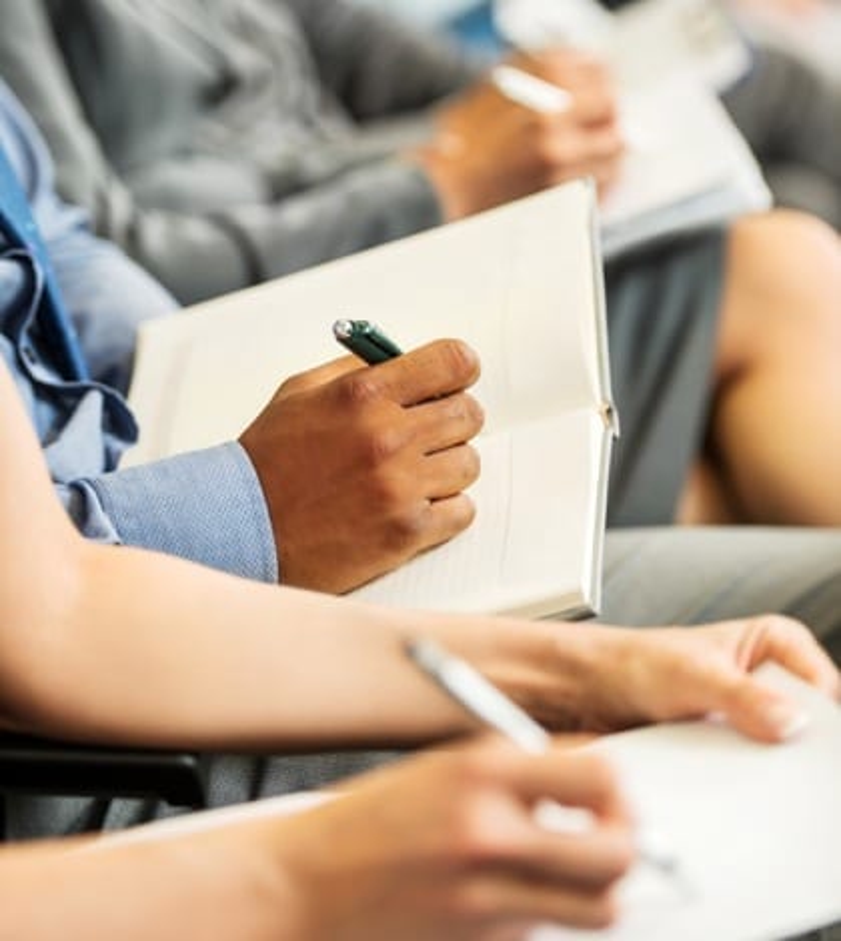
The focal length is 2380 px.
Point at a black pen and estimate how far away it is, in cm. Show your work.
Position in the image: (365, 341)
Edge pixels: (333, 325), (399, 355)
Apparent size = sqrt((399 - 333)**2 + (355 - 325)**2) = 72 px
True size ~ 3.1 cm
Distance = focal length * true size / apparent size = 2380 * 3.1 / 72 = 102.5 cm
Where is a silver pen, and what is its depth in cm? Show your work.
Position in the image: (513, 727)
Edge pixels: (413, 639), (685, 881)
Apparent size = sqrt((685 - 413)**2 + (881 - 639)**2) = 364 px
True size ~ 12.8 cm
Distance = focal length * true size / apparent size = 2380 * 12.8 / 364 = 83.7 cm
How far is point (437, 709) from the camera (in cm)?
93.5
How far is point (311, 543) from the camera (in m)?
1.03
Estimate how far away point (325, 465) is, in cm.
103.1
